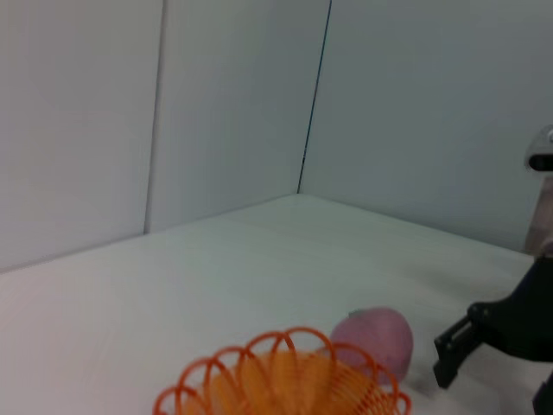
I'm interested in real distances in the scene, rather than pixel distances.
The estimated distance from the point at x=42, y=282 to the point at x=32, y=320 is 3 inches.
From the lens, the point at x=394, y=165 is about 33 inches away.
The scene depth at the point at x=42, y=282 is 18 inches.
